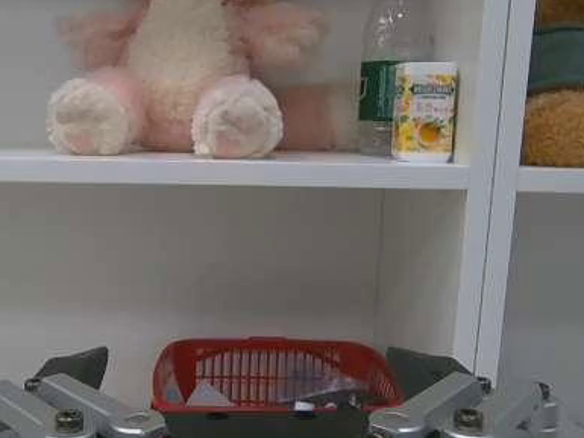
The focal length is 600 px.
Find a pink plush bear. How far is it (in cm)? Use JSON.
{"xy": [173, 62], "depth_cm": 54.0}
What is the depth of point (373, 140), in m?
0.556
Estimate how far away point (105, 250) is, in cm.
71.8
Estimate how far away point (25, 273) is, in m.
0.724
